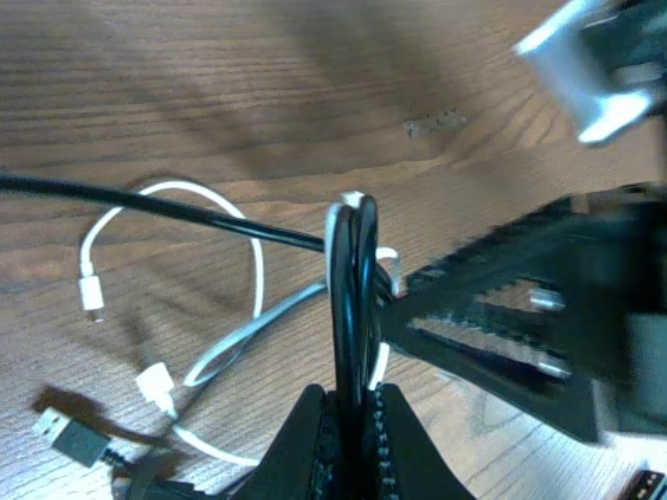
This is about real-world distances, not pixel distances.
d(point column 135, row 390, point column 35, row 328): 59 mm
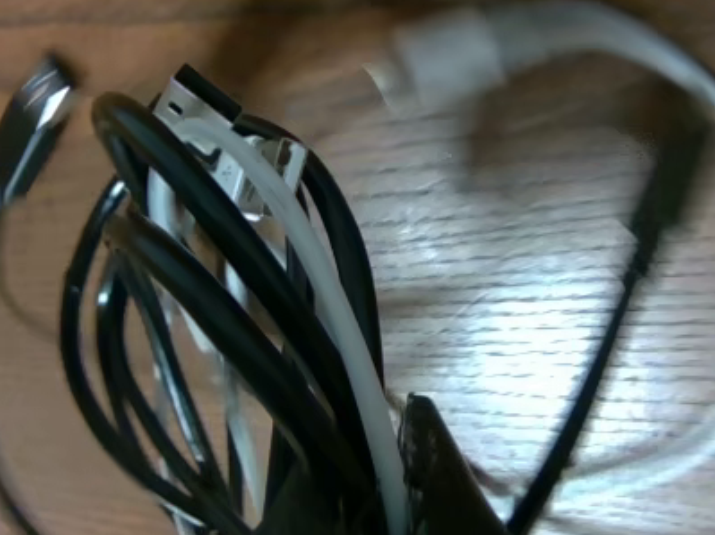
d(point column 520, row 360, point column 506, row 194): 43 mm
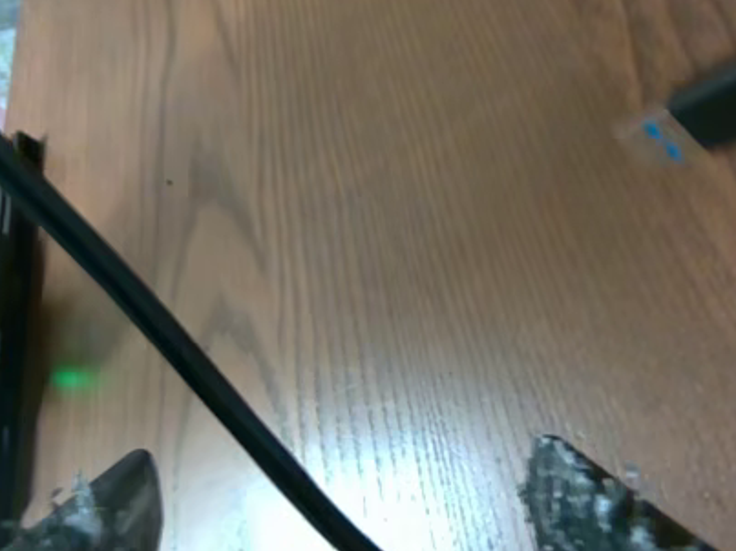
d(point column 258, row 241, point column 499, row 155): 132 mm
